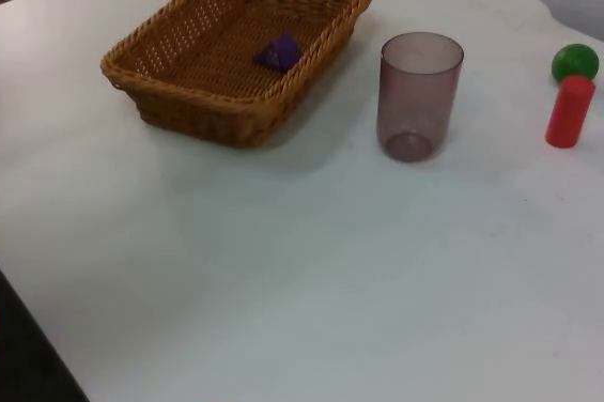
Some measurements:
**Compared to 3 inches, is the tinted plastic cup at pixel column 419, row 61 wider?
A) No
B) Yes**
A

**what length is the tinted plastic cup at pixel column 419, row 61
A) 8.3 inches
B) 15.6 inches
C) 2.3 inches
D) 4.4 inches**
D

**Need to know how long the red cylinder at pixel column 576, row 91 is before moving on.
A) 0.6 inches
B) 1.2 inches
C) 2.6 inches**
C

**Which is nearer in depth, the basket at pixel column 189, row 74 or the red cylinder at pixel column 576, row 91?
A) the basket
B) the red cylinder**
B

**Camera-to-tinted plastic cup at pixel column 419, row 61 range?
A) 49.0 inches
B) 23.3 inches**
B

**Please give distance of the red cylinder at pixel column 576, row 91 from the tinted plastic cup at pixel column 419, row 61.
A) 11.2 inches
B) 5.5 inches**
B

